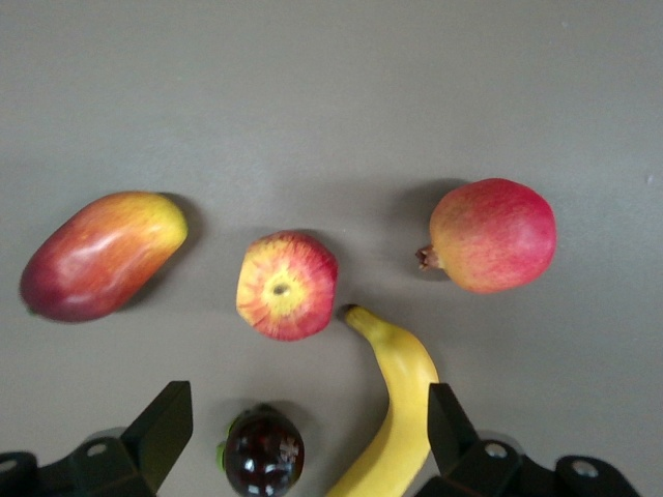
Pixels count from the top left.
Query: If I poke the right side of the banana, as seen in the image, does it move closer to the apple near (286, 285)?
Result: Yes
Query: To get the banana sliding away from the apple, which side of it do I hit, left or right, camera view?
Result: Left
